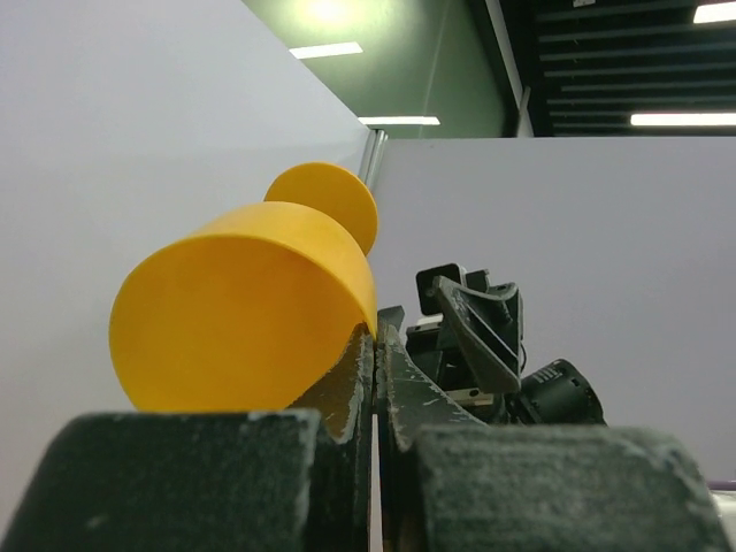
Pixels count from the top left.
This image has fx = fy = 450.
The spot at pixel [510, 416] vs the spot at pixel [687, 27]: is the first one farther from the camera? No
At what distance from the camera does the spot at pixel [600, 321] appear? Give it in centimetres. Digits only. 76.5
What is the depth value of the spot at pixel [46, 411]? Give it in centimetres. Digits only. 52.5
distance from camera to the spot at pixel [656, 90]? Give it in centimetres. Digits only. 259.7
